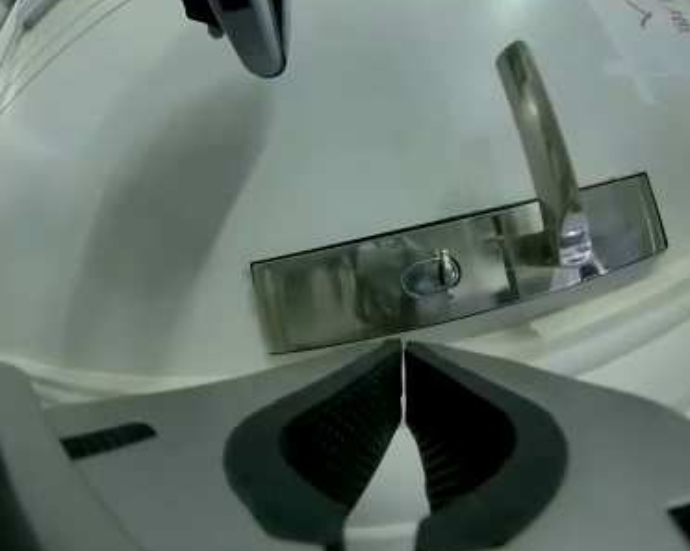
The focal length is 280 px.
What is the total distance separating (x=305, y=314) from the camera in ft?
0.675

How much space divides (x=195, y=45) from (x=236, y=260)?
240 millimetres

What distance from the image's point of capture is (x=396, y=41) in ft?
0.612

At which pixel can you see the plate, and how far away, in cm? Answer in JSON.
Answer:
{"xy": [364, 282], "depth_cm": 19.3}

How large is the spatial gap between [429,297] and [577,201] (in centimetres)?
10.9

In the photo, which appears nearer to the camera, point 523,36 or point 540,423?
point 540,423

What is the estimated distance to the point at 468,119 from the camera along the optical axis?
0.584 ft

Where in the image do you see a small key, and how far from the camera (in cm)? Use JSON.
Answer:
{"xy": [444, 271], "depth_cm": 17.9}

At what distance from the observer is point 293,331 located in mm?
209

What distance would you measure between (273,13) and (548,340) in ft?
0.915

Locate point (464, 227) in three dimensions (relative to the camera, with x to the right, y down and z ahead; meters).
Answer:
(0.080, -0.031, 0.176)

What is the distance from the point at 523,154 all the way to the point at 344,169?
141 mm

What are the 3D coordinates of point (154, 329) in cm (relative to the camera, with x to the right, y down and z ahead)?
(-17.5, 5.5, 24.8)

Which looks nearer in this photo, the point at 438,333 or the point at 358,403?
the point at 358,403

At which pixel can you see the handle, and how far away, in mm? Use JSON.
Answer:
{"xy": [540, 162], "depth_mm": 117}

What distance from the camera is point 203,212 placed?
0.231 m

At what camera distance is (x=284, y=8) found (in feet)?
0.490

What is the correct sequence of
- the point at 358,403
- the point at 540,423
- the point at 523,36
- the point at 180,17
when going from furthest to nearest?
the point at 180,17 > the point at 523,36 > the point at 358,403 > the point at 540,423

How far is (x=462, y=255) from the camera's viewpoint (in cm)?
17.5

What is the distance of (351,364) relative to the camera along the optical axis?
91 mm
